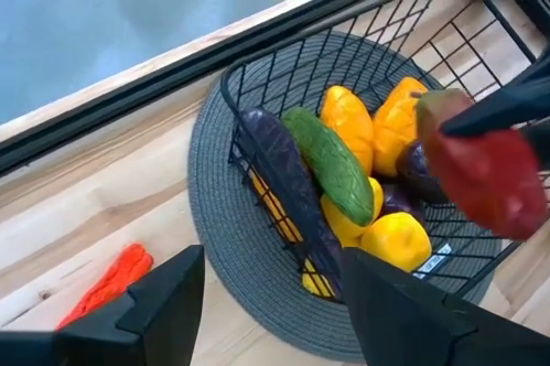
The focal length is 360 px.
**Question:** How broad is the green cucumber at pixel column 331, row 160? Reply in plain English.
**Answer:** In reality, the green cucumber at pixel column 331, row 160 is 33 millimetres wide.

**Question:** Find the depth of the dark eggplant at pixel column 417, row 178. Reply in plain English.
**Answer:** The dark eggplant at pixel column 417, row 178 lies at roughly 320 millimetres from the camera.

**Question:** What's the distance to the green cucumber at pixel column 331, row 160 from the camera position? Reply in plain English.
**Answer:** The green cucumber at pixel column 331, row 160 is at a depth of 284 millimetres.

